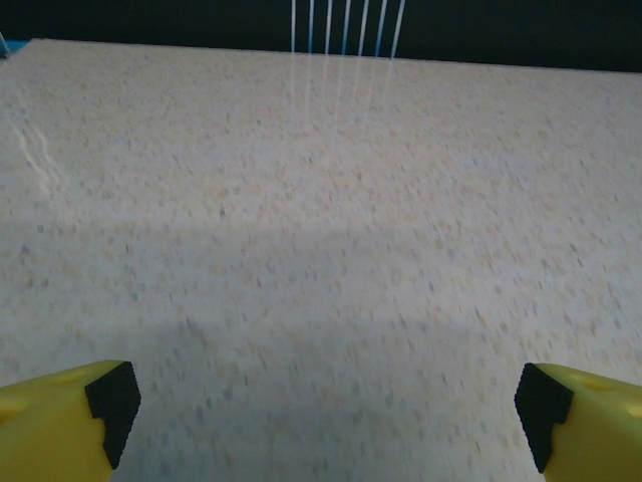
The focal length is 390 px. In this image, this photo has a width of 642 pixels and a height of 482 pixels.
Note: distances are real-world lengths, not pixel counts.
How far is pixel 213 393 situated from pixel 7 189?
0.626ft

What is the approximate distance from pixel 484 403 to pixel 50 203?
25.6cm

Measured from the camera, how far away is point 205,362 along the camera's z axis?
16.9 cm

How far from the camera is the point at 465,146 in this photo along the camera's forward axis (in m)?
0.303

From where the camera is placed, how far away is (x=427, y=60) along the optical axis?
0.416 m

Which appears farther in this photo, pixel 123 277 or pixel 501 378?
pixel 123 277

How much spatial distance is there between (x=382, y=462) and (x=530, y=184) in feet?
0.712

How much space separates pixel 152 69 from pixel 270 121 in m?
0.141

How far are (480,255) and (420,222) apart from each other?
40 mm

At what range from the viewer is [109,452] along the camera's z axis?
0.276 feet

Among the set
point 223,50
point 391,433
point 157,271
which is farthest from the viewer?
point 223,50

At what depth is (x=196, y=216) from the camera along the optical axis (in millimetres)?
230

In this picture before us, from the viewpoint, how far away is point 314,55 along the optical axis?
1.335 ft

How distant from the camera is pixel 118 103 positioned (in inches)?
12.35

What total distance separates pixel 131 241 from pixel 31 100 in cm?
19.4

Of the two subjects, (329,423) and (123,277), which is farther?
(123,277)

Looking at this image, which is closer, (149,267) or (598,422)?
(598,422)

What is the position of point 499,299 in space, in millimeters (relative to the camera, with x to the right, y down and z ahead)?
(93, 31, 203)

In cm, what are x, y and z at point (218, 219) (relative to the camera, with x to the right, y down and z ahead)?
(-6.1, -1.2, 23.0)

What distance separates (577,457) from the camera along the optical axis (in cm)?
7.2

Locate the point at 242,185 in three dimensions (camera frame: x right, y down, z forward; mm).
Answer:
(-51, -36, 253)

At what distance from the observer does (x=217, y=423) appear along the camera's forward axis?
0.152 m

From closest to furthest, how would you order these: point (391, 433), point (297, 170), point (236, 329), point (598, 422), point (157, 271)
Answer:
point (598, 422)
point (391, 433)
point (236, 329)
point (157, 271)
point (297, 170)
